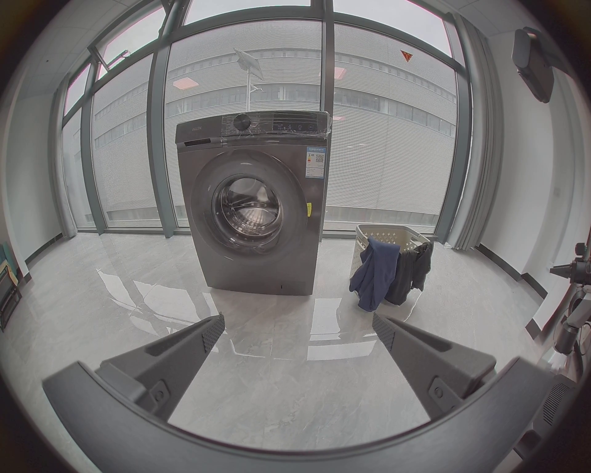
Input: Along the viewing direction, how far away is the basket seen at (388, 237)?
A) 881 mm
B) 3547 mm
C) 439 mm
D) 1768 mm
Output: A)
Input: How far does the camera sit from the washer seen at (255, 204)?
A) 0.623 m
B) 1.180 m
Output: A)
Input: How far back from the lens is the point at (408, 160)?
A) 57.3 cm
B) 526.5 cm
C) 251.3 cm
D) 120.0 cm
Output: D)
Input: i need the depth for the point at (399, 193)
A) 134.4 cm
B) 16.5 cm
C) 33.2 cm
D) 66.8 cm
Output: A)
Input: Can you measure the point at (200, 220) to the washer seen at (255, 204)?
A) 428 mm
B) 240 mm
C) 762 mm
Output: B)
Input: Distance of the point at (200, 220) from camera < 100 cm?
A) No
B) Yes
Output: B)
